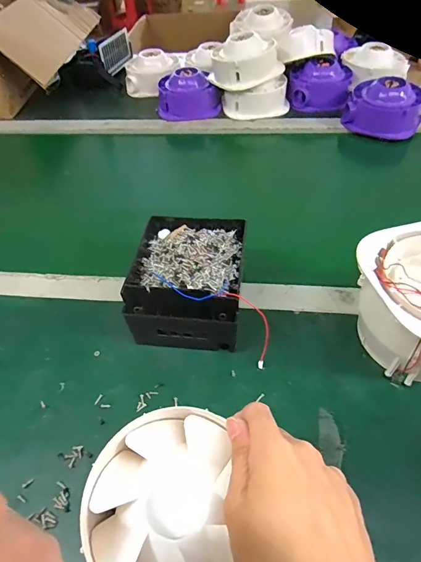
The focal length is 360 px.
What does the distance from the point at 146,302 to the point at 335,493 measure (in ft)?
0.786

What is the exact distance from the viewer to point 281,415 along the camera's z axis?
0.348 meters

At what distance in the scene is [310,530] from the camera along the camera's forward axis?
0.575 ft

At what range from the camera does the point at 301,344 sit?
394 millimetres

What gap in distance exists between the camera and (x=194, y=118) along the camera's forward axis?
0.794 m

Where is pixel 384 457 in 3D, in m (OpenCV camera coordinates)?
(0.158, 0.160, 0.330)

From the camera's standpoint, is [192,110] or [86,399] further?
[192,110]

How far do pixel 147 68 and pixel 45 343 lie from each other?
697mm

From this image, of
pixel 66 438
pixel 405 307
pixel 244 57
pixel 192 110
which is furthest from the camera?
pixel 192 110

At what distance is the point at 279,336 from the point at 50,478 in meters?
0.260

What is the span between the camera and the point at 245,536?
18.2cm

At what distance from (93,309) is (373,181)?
2.227ft

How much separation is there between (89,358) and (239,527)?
26.4cm

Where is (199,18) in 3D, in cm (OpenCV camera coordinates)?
(-4.6, -111.9, 154.9)

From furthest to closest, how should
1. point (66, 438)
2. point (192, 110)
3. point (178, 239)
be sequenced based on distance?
point (192, 110) → point (178, 239) → point (66, 438)

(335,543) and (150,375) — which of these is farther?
(150,375)

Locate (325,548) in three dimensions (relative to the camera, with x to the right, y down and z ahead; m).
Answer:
(0.054, 0.125, 0.170)

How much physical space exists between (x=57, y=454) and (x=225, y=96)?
718 mm

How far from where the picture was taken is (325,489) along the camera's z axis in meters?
0.195

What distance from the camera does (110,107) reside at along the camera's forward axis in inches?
37.06

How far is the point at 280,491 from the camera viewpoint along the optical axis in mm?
188

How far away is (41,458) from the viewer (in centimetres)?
33.5

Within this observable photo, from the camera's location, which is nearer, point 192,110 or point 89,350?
point 89,350
